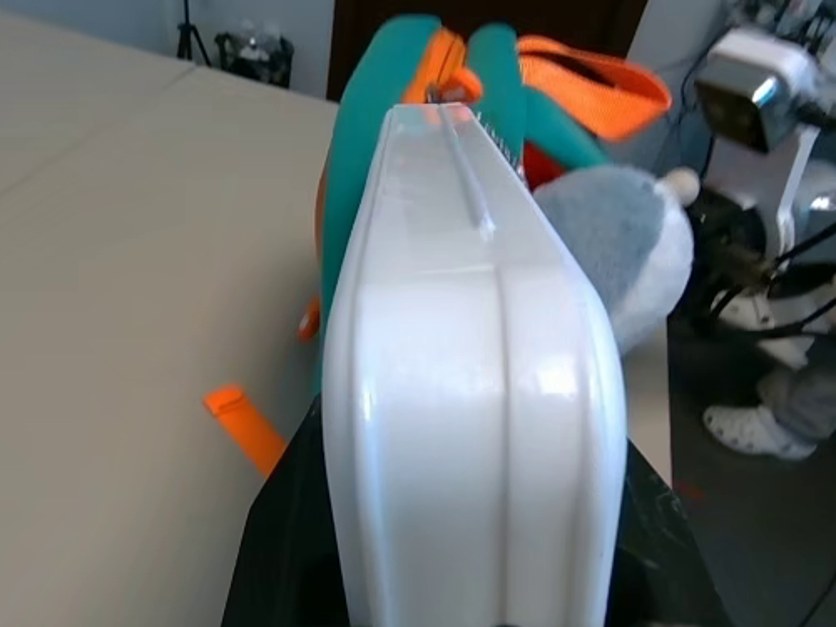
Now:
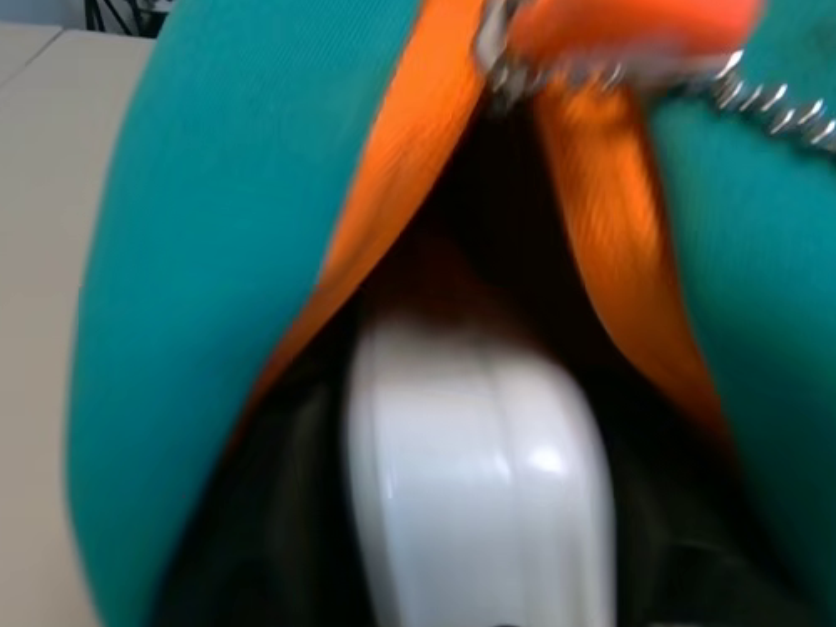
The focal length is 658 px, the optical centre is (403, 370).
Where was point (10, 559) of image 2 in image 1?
[140, 365]
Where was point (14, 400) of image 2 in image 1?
[145, 288]
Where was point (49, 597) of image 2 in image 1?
[161, 387]
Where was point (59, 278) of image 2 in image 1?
[176, 226]
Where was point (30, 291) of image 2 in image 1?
[157, 231]
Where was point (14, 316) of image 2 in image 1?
[147, 243]
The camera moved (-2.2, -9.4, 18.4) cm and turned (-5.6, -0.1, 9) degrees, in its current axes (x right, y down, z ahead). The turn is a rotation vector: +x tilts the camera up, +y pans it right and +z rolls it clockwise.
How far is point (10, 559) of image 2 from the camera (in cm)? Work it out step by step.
Same point in image 1: (140, 365)
Lens distortion: small
Without the rotation = (140, 365) rotated by (5.6, 0.1, -9) degrees = (138, 342)
Shift in y = 342 − 559 = -217 px
Pixels from centre = 342 − 370 = -28 px
Depth = (focal length × move down − pixels from centre × move ahead) / shift = (658 × (-9.4) − (-28) × 18.4) / (-217) = (-6185.2 − (-515.2)) / (-217) = -5670 / (-217) = 26.1 cm
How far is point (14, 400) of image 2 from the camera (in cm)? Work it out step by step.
Same point in image 1: (145, 288)
Lens distortion: small
Without the rotation = (145, 288) rotated by (5.6, 0.1, -9) degrees = (128, 264)
Shift in y = 264 − 400 = -136 px
Pixels from centre = 264 − 370 = -106 px
Depth = (focal length × move down − pixels from centre × move ahead) / shift = (658 × (-9.4) − (-106) × 18.4) / (-136) = (-6185.2 − (-1950.4)) / (-136) = -4234.8 / (-136) = 31.1 cm
